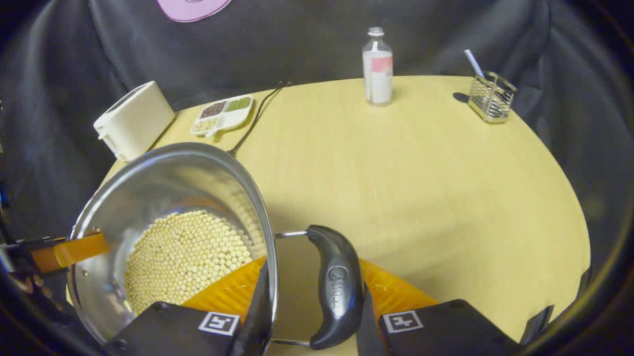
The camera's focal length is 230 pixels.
nearest pick (point <261, 65>, point <389, 252>) = Point <389, 252>.
point <454, 58> ↔ point <403, 252> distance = 63.7 cm.
closer one (point <457, 193>, point <454, 58>) = Point <457, 193>.
point <230, 295> to point <457, 193> straight line = 32.5 cm.
point <261, 65> / point <240, 289> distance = 62.3 cm.
